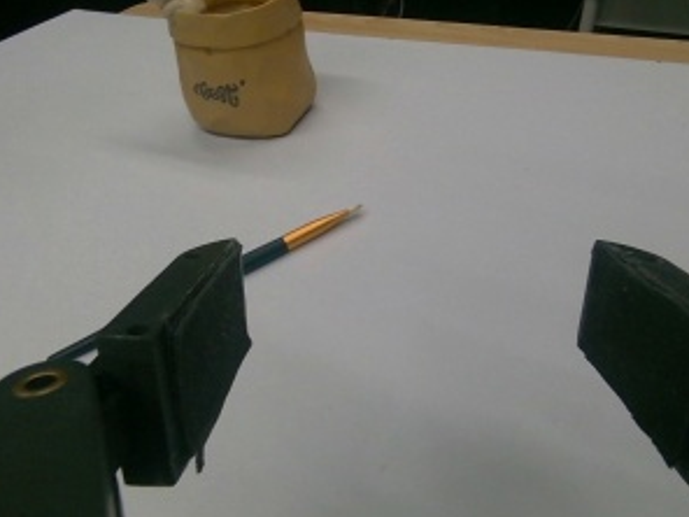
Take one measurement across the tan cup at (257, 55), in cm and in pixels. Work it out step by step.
Real size: about 7.4 cm
Endpoints: (181, 71), (304, 46)
Size in pixels = sqrt((304 - 181)^2 + (71 - 46)^2) = 126 px
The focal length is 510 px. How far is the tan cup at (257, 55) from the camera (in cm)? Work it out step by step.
Depth = focal length * real size / size in pixels = 510 * 7.4 / 126 = 30.0 cm
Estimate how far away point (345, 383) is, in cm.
18.4
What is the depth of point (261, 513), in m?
0.155
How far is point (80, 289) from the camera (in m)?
0.236
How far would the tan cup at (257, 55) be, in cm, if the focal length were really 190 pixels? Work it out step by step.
Depth = focal length * real size / size in pixels = 190 * 7.4 / 126 = 11.2 cm
